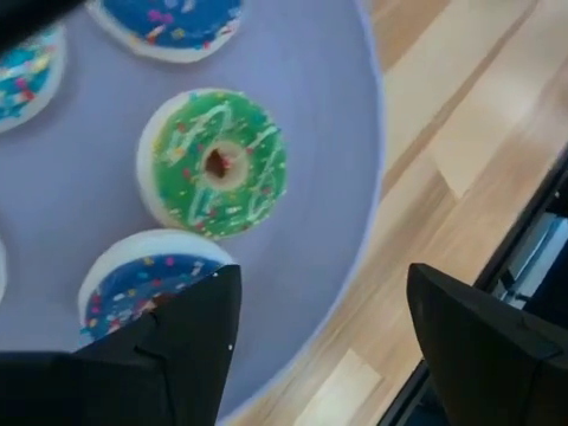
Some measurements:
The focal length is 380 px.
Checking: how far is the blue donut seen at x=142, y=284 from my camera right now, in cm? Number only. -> 10.8
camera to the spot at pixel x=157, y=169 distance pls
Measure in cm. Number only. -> 11.1
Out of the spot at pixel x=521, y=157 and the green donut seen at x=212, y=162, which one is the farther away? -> spot at pixel x=521, y=157
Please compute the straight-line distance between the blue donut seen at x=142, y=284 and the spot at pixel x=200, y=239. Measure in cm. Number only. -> 2.1
